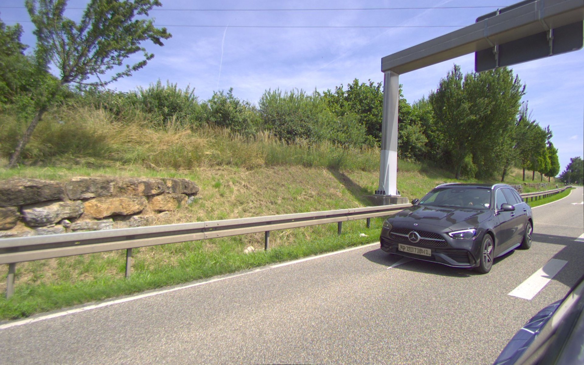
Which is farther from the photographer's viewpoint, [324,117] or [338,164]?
[324,117]

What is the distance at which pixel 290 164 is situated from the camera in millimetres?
12839

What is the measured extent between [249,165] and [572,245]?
9.39 m

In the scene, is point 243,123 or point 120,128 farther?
point 243,123

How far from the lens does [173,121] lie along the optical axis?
1183 cm

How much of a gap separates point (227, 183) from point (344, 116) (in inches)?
407

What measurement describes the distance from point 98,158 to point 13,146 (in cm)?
177

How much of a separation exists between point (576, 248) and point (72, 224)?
1079 centimetres

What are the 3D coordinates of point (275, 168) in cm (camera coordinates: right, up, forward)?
(-49, 39, 1198)

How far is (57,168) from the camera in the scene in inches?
281

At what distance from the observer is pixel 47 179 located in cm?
582

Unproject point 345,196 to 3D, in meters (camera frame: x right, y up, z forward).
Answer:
(2.29, -0.68, 12.11)

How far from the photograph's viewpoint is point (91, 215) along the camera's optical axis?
20.4ft

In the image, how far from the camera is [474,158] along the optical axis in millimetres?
24109

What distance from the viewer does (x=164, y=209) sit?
24.7 feet

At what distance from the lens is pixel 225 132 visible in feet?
40.4

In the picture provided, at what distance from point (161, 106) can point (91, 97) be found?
8.26ft

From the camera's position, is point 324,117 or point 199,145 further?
point 324,117

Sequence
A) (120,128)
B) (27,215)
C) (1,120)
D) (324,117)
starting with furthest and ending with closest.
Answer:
(324,117) → (120,128) → (1,120) → (27,215)

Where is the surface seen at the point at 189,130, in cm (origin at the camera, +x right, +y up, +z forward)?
(-395, 187, 1211)

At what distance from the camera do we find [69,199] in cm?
593

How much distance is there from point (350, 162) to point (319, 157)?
2341 mm

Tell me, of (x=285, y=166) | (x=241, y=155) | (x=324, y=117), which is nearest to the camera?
(x=241, y=155)
